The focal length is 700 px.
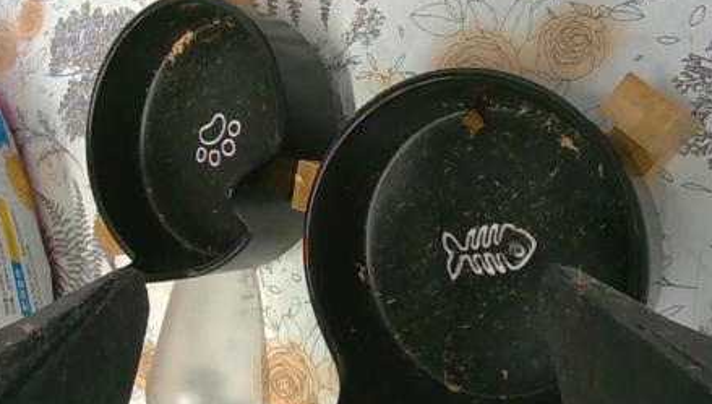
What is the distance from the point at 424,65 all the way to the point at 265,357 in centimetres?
16.6

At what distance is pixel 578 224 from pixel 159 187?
21.5 cm

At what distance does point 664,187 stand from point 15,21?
436mm

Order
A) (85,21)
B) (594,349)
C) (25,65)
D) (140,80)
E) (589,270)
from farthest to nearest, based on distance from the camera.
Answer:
(25,65) → (85,21) → (140,80) → (589,270) → (594,349)

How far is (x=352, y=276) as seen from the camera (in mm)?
284

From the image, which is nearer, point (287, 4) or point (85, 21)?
point (287, 4)

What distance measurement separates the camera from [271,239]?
0.985 ft

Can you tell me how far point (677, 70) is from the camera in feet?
0.817

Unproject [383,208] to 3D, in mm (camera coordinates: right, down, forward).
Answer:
(11, 3, 286)

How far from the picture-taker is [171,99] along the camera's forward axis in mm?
357

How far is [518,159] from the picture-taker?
25.6 centimetres

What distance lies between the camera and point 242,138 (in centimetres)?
33.0

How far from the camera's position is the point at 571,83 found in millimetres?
270

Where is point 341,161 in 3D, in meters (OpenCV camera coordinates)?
(-0.006, -0.016, 0.270)

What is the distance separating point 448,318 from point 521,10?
4.95 inches

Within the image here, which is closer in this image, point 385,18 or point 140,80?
point 385,18

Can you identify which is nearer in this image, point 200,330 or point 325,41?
point 325,41

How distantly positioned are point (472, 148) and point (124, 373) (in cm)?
16.6

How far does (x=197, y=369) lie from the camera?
0.348m

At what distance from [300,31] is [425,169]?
0.111m

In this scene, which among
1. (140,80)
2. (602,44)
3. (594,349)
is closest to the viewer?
(594,349)

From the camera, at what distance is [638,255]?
0.208 meters

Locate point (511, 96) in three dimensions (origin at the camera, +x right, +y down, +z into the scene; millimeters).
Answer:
(54, -37, 246)
